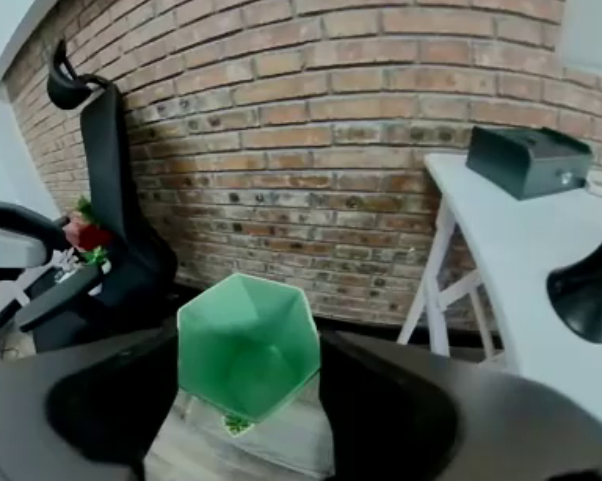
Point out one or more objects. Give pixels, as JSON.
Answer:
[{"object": "cup", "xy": [246, 350]}]

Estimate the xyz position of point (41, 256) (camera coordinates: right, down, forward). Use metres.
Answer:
(-0.213, 0.020, 0.128)

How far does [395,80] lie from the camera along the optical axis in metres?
0.438

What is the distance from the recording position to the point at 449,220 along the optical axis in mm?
449

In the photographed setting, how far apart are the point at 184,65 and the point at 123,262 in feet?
2.337

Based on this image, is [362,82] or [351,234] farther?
[351,234]

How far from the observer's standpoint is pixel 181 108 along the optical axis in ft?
1.839

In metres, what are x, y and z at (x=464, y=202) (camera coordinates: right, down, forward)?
(0.254, -0.052, 0.343)

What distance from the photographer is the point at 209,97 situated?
20.89 inches

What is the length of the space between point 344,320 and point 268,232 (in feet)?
1.597

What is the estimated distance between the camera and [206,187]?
0.713m

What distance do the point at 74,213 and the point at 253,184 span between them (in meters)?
1.127

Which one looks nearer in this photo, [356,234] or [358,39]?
[358,39]

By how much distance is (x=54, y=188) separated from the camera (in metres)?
0.988

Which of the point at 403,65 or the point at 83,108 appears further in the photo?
the point at 83,108

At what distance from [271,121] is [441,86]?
0.393 meters

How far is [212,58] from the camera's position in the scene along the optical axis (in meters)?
0.464

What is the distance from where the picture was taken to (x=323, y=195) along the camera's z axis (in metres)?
0.643
